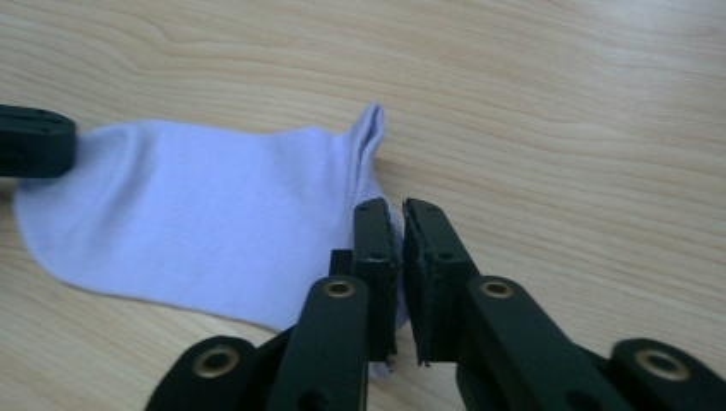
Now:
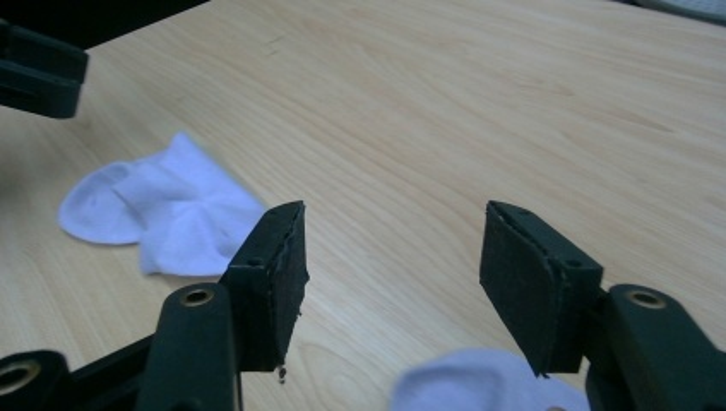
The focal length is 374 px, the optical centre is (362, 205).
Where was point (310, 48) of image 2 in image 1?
out of view
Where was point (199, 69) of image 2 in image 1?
out of view
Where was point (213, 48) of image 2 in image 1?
out of view
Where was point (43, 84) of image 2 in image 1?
moved
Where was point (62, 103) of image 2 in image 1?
moved
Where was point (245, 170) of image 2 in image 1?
out of view
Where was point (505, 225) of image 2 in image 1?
on the gripper
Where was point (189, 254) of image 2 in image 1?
out of view
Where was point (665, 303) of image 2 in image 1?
on the gripper
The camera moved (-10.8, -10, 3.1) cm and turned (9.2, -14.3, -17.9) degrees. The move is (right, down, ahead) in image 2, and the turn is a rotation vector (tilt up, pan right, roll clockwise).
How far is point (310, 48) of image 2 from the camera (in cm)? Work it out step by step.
Match in image 1: out of view, so can't triangulate
Depth by eye ≈ 36.5 cm
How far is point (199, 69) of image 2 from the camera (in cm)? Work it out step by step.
Match in image 1: out of view, so can't triangulate
Depth by eye ≈ 35.2 cm
